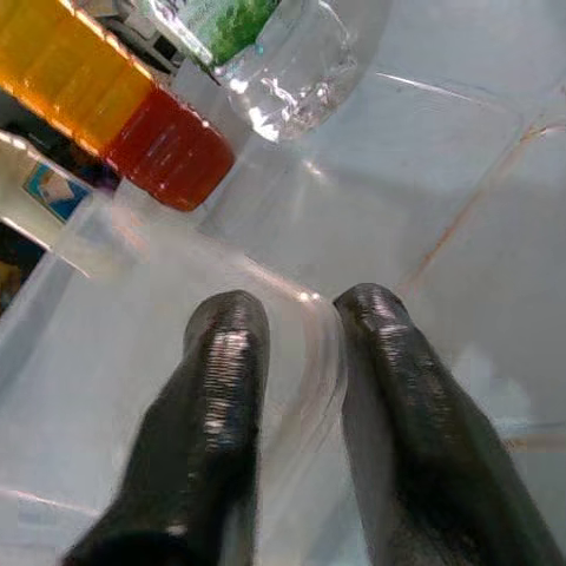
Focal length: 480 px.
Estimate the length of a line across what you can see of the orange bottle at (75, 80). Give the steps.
Physical size ≈ 5.6 cm
Opposite edges: (46, 119), (109, 35)
Size in the image = √((109 − 46)² + (119 − 35)²) = 105 px
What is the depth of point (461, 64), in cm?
16.7
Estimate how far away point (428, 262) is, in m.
0.133
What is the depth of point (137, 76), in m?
0.252
